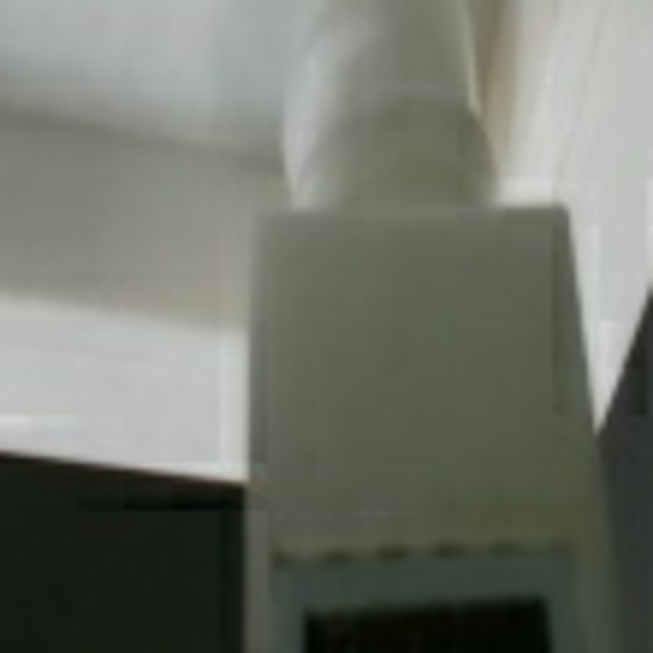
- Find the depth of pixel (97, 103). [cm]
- approx. 17.7 cm
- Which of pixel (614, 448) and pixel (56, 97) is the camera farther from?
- pixel (614, 448)
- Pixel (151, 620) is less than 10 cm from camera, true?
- no
